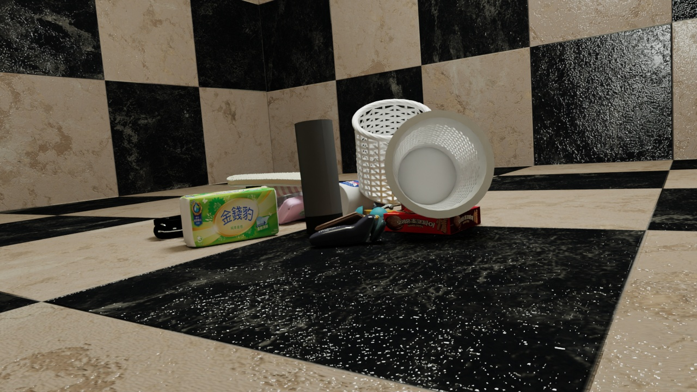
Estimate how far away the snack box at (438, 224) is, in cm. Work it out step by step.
Opposite edges: (386, 224), (480, 219)
True size ~ 19.6 cm
Size in pixels = sqrt((480 - 386)**2 + (224 - 219)**2) = 94 px
Focal length ~ 500 px
Distance from the camera = focal length * true size / size in pixels = 500 * 19.6 / 94 = 104.3 cm
